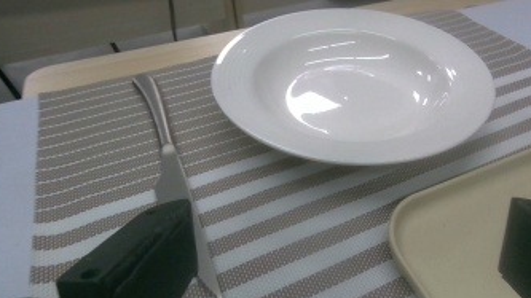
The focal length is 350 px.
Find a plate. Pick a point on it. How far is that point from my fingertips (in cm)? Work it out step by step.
Where the fingertips would meet: at (343, 214), depth ≈ 11.4 cm
Plate: at (353, 86), depth ≈ 29.9 cm
Forward = object depth − fingertip depth = 29.9 − 11.4 = 18.5 cm
Right of the fingertips ≈ 2.4 cm
Down from the fingertips ≈ -9.8 cm
Straight-line distance = √(forward² + right² + down²) = √(18.5² + 2.4² + (-9.8)²) = 21.1 cm
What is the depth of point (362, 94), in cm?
29.1
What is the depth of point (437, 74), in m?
0.284
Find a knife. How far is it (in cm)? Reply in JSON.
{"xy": [171, 187], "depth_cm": 22.8}
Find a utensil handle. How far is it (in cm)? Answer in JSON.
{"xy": [144, 82], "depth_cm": 30.2}
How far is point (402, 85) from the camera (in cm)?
29.8
